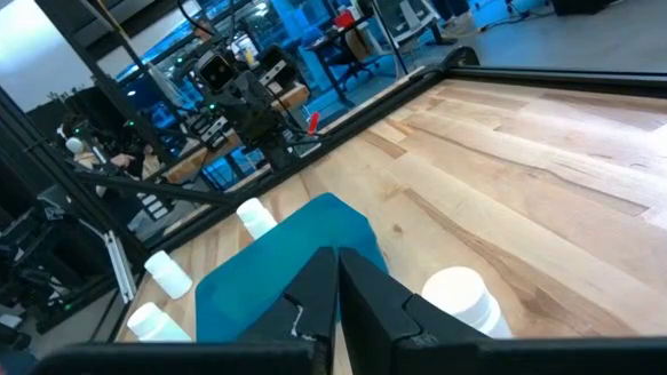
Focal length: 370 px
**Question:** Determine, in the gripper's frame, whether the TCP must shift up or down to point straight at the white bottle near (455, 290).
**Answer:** down

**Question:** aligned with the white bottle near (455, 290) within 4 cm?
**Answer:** no

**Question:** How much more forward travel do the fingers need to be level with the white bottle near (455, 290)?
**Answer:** around 8.7 cm

